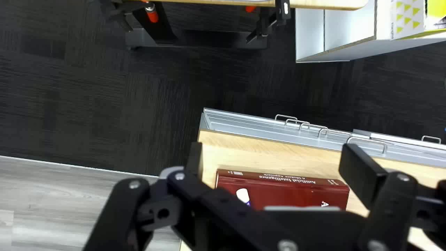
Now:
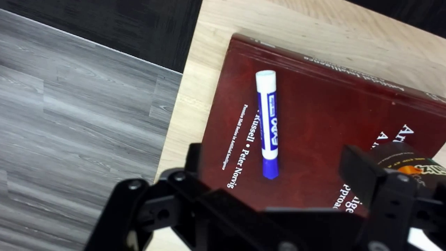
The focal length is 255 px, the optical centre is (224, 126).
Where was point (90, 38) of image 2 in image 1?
[65, 162]
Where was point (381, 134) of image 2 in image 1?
hidden
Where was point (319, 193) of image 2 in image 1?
out of view
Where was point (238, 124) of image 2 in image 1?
hidden
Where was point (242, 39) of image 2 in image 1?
[224, 174]
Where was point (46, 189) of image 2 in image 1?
out of view
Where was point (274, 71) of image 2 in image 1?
[245, 189]
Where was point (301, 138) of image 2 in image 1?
hidden
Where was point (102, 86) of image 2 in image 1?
[78, 204]
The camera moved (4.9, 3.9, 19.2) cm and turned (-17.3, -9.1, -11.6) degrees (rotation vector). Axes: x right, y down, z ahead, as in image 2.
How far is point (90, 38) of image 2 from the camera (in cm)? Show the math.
Same point in image 1: (65, 162)
Lens distortion: small
Without the rotation = (65, 162) rotated by (17.3, 9.1, 11.6) degrees = (118, 58)
Parallax in x = 118 - 90 = 28 px
Pixels from centre = 118 - 224 = -106 px
Depth = (focal length × move right - pixels from centre × move ahead) / parallax = (255 × 4.9 - (-106) × 19.2) / 28 = (1249.5 - (-2035.2)) / 28 = 3284.7 / 28 = 117.3 cm
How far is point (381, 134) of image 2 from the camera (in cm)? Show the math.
Same point in image 1: hidden, so can't triangulate
Depth ≈ 26.5 cm
